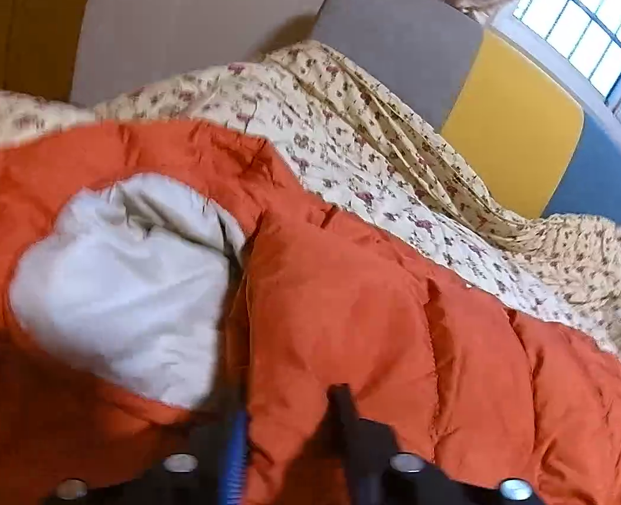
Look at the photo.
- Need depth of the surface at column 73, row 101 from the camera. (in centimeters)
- 127.5 cm
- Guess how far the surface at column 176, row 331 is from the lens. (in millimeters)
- 130 mm
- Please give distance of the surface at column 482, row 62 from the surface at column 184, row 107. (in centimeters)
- 72.4 cm
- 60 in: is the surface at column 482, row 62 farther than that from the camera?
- no
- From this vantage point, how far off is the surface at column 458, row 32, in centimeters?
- 74.1 cm
